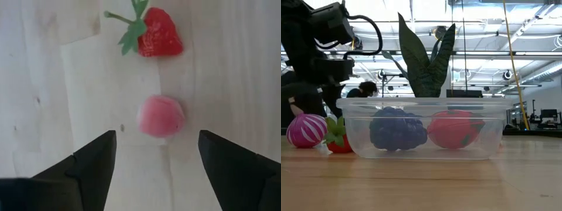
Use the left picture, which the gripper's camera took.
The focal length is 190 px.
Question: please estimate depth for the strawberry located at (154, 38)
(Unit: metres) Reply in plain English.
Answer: The range from the camera to the strawberry located at (154, 38) is 0.120 metres.

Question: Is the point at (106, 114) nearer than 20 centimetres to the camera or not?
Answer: yes

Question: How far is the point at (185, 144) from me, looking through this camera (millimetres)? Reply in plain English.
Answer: Measured from the camera, the point at (185, 144) is 143 millimetres away.

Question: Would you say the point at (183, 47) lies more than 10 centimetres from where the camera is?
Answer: yes

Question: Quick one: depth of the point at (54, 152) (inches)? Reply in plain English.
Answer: The z-distance from the camera to the point at (54, 152) is 7.7 inches.

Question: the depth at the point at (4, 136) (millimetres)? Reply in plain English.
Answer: The point at (4, 136) is at a depth of 226 millimetres.

